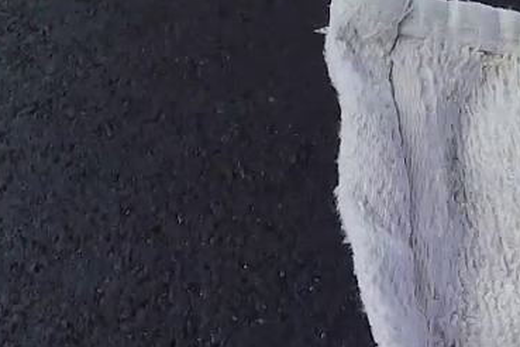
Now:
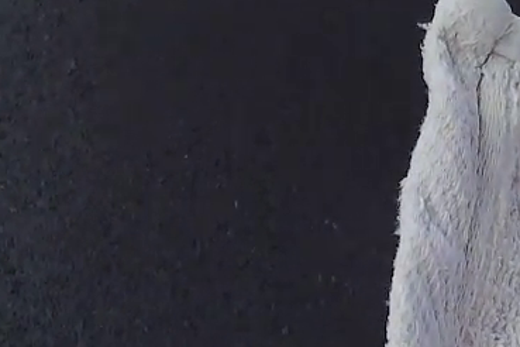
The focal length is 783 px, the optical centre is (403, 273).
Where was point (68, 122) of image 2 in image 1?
out of view
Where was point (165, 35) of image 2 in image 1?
[102, 112]
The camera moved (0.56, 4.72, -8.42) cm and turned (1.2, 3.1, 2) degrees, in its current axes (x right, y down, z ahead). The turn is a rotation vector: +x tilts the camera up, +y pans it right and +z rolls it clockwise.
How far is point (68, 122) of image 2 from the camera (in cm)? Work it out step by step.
Match in image 1: out of view, so can't triangulate
Estimated depth ≈ 21.0 cm
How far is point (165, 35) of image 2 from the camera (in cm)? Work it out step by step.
Match in image 1: (102, 112)
Lens distortion: too large to triangulate
Estimated depth ≈ 22.3 cm
